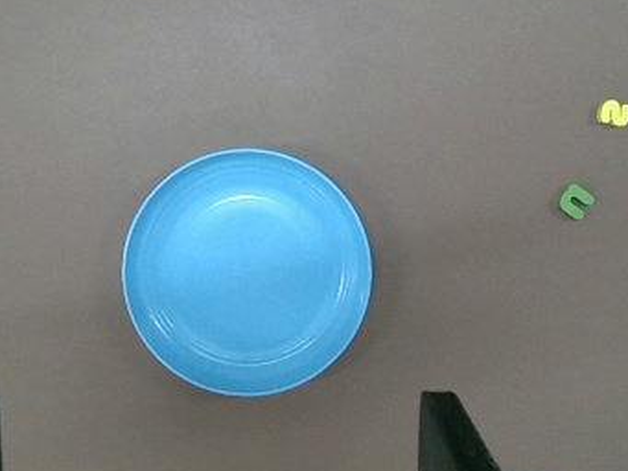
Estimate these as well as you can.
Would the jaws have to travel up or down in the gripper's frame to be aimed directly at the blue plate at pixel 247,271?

down

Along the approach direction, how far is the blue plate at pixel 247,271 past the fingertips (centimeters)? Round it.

41

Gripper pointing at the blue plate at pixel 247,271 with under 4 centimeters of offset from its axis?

no

